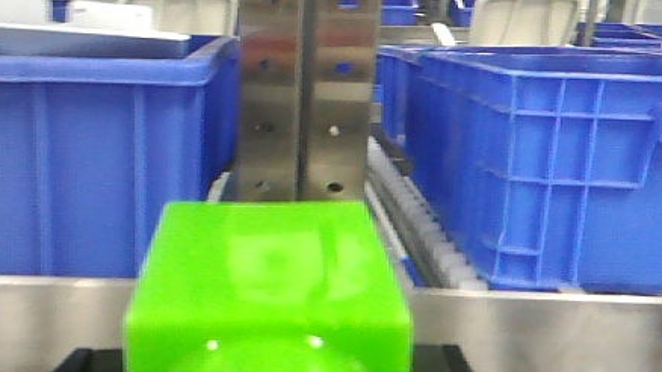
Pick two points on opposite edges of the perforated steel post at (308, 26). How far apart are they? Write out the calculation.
Actual size ≈ 10.6 cm
Edge pixels: (239, 25), (380, 28)
Size in the image = √((380 − 239)² + (28 − 25)²) = 141 px
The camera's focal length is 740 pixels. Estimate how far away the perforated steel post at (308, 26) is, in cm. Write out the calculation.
Depth = focal length × actual size ÷ size in the image = 740 × 10.6 ÷ 141 = 55.6 cm
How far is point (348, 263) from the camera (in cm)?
9.5
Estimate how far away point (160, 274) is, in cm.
9.3
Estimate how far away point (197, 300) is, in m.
0.09
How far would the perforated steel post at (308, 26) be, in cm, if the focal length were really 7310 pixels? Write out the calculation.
Depth = focal length × actual size ÷ size in the image = 7310 × 10.6 ÷ 141 = 549.5 cm
